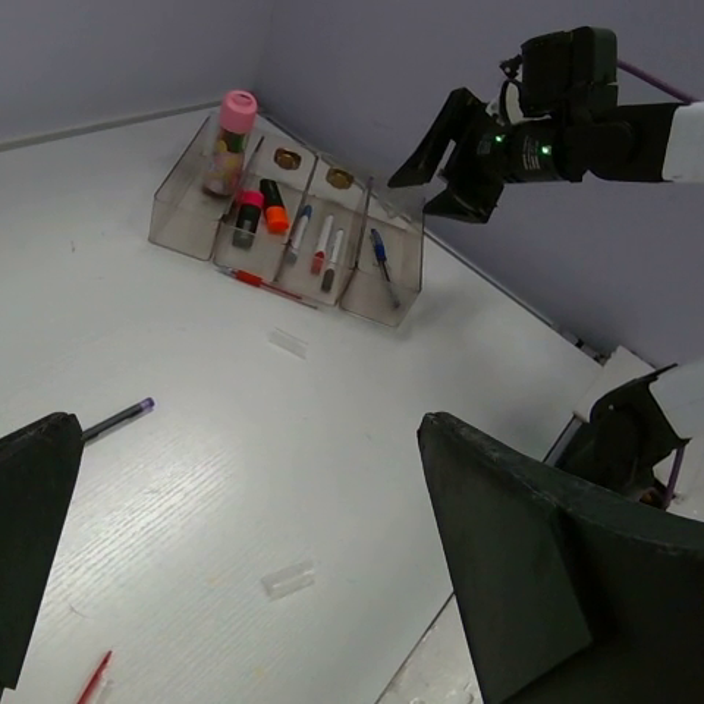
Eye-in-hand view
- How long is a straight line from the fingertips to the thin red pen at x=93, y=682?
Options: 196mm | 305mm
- 305mm
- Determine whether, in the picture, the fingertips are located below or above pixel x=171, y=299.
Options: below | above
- below
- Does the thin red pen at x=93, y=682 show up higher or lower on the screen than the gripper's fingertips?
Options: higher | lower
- lower
